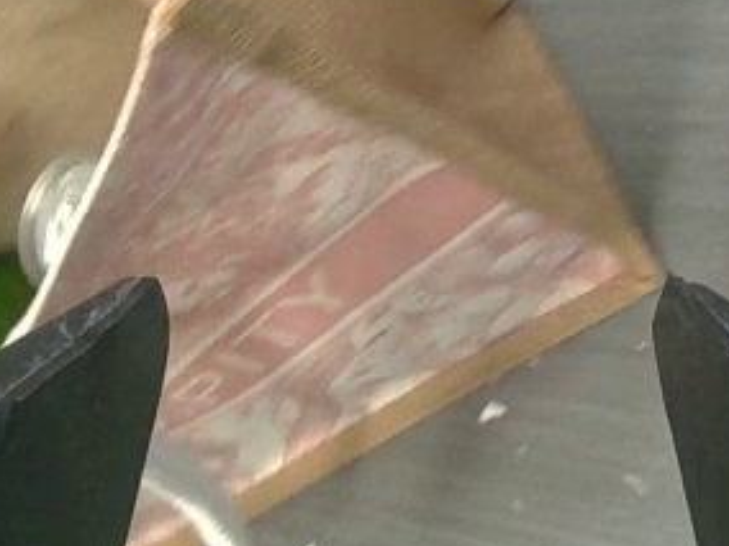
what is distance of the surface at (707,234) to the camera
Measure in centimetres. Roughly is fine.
37 cm
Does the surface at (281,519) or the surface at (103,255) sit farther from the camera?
the surface at (281,519)
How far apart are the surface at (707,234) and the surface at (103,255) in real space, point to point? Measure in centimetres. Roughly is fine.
24 cm
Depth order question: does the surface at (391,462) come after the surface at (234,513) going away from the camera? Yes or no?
yes
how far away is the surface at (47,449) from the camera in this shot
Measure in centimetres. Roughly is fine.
11 cm
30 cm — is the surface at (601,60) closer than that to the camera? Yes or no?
no
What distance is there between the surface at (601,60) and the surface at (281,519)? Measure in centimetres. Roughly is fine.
24 cm
